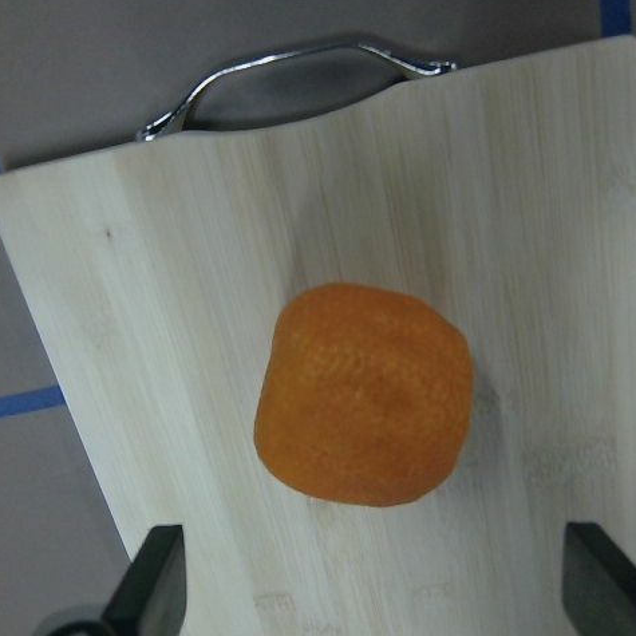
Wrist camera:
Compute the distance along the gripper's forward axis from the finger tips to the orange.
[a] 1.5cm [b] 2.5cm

[b] 2.5cm

